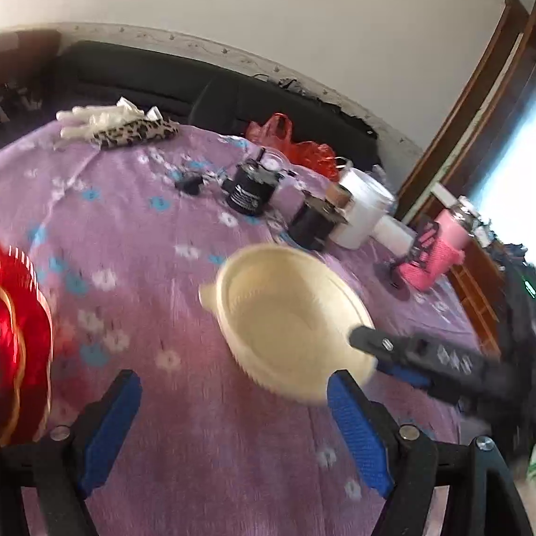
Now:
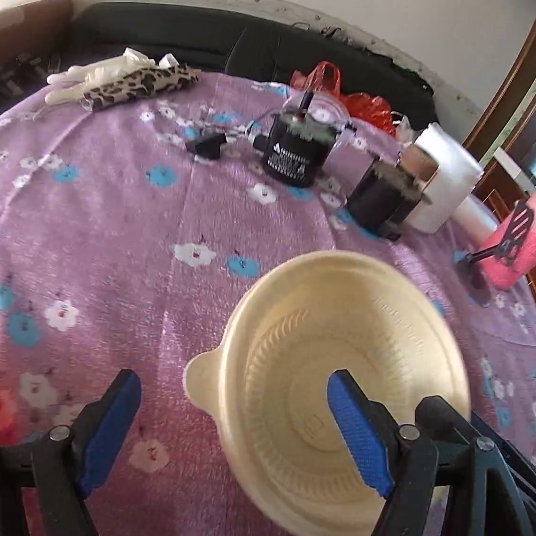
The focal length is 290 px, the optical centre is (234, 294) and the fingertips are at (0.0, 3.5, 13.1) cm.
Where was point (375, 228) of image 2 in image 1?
[307, 245]
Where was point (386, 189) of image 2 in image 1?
[314, 215]
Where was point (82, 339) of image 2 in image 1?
[120, 291]
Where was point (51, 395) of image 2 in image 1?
[100, 323]
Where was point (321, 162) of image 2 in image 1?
[268, 199]
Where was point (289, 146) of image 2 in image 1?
[247, 187]
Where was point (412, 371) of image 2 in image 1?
[337, 330]
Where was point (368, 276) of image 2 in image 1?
[300, 263]
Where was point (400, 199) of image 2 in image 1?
[324, 222]
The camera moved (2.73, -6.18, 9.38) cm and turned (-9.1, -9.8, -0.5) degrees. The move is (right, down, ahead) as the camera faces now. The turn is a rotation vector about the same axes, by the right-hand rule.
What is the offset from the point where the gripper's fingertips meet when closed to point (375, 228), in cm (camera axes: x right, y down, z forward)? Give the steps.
Match in image 1: (307, 245)
Lens distortion: too large to triangulate
Estimated depth ≈ 24.0 cm
Right of the camera ≈ 13.0 cm
Down from the camera ≈ -6.1 cm
From the fingertips = (right, down, depth) - fingertips = (13.0, -6.1, 24.0) - (0.0, 3.5, 13.1) = (13.0, -9.6, 10.9) cm
Between the fingers? no
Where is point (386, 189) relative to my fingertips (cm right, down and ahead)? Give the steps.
Match in image 1: (314, 215)
Lens distortion: too large to triangulate
Estimated depth ≈ 21.4 cm
Right of the camera ≈ 13.2 cm
Down from the camera ≈ -9.1 cm
From the fingertips = (right, down, depth) - fingertips = (13.2, -9.1, 21.4) - (0.0, 3.5, 13.1) = (13.2, -12.6, 8.3) cm
Between the fingers? no
